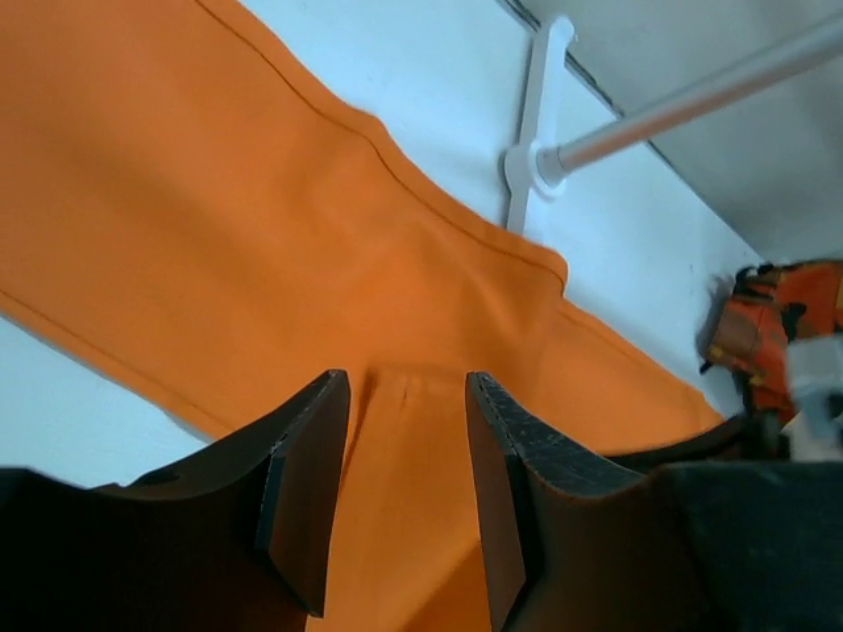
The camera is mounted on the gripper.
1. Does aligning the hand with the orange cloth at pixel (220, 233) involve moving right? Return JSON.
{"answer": false}
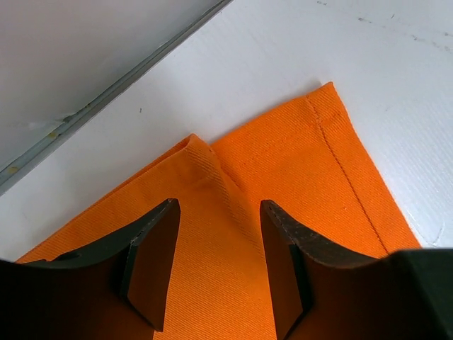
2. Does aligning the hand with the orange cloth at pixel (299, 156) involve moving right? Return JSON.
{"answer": true}
